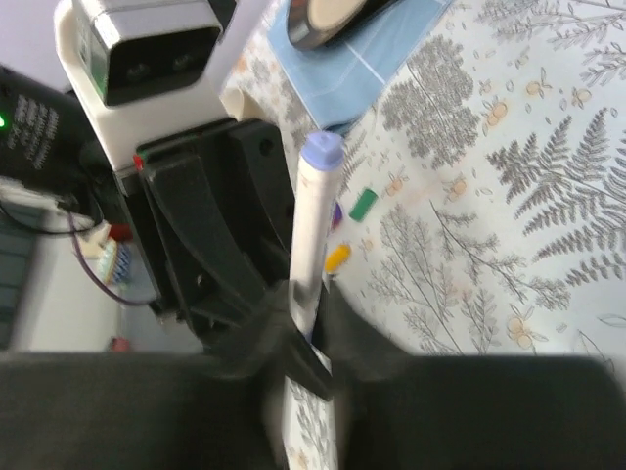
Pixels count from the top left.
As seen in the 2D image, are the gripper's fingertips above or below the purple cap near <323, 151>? In the 2D image, the gripper's fingertips are below the purple cap near <323, 151>.
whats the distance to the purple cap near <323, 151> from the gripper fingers Something like 6.1 centimetres.
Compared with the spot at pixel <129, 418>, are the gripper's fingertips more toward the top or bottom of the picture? The gripper's fingertips are closer to the top edge than the spot at pixel <129, 418>.
